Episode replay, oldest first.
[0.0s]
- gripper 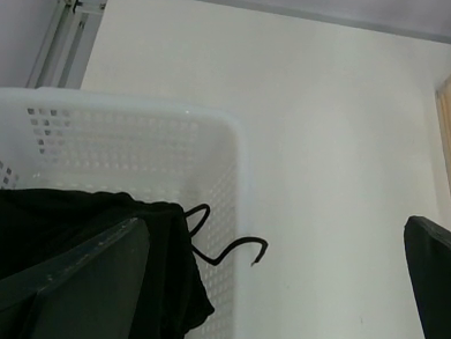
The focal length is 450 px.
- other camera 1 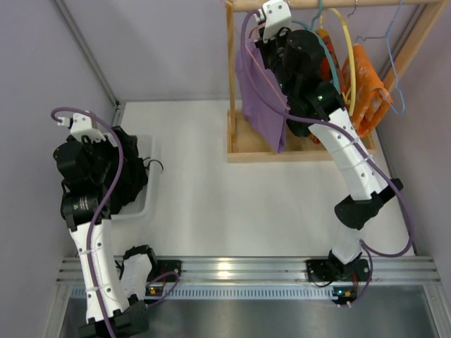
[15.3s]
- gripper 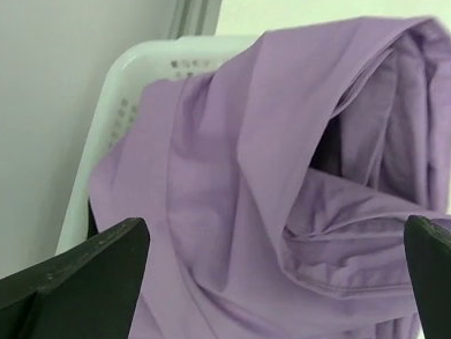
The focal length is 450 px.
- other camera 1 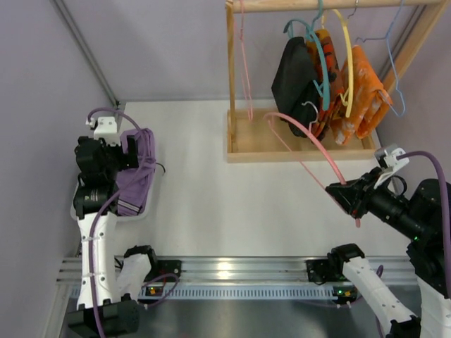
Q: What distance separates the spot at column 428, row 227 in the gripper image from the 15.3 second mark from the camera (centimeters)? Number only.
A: 12.5
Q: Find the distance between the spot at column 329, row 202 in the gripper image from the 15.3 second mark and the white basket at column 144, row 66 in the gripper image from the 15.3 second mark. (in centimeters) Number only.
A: 24.2
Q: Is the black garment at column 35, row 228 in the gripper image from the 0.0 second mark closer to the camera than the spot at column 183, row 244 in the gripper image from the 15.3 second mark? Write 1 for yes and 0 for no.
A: 0
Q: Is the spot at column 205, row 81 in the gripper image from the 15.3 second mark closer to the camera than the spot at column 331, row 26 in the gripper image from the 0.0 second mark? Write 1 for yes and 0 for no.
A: 1
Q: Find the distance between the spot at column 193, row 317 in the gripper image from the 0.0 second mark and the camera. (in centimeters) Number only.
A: 38.5
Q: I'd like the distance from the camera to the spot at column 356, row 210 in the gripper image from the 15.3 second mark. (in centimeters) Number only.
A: 23.8
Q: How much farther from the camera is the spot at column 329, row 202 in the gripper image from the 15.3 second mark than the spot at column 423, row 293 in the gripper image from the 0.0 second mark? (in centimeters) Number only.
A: 12.4
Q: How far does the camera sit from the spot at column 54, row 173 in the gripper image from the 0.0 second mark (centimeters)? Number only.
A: 50.8
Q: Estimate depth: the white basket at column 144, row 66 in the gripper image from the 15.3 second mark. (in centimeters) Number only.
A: 41.9
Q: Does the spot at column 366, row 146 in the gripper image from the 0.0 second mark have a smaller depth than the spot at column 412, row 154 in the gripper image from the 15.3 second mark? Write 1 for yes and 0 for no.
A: 0
